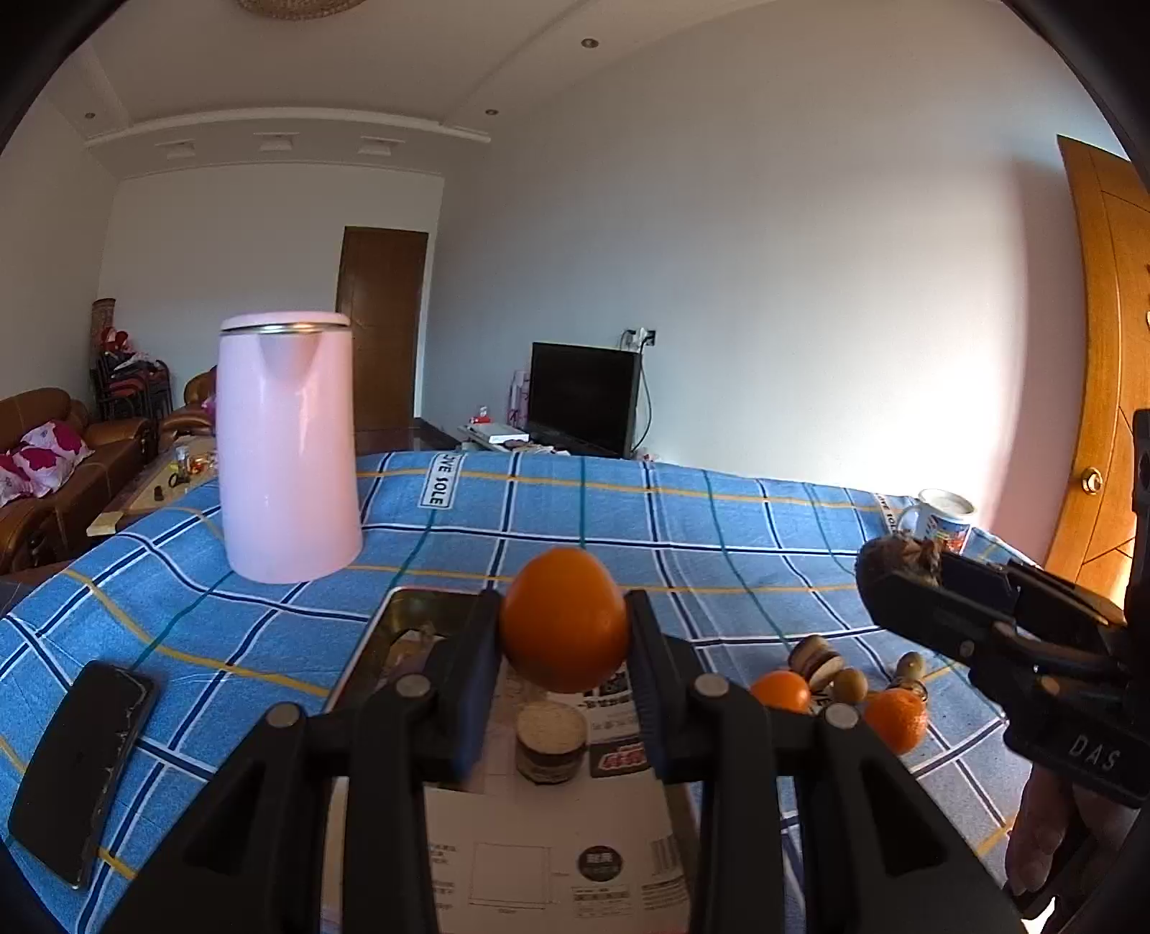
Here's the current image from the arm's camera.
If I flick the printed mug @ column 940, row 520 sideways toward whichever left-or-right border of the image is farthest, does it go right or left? left
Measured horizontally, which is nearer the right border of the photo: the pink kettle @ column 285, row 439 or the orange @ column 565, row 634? the orange
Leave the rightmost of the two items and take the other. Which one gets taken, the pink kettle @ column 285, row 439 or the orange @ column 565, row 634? the pink kettle
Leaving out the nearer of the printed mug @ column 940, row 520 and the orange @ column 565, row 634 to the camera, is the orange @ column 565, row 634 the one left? no
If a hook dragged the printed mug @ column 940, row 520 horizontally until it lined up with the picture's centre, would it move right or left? left
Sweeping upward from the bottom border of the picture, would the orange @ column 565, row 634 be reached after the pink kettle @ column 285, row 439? no
